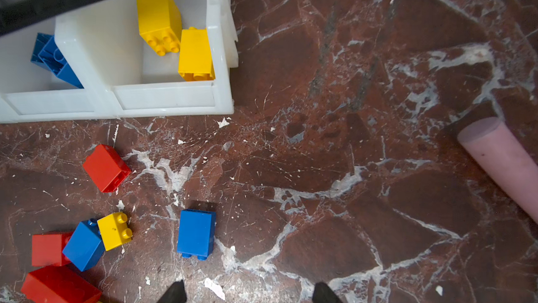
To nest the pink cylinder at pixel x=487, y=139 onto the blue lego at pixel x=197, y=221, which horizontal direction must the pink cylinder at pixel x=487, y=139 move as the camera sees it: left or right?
left
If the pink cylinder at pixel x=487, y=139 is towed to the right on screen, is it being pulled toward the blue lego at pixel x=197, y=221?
no
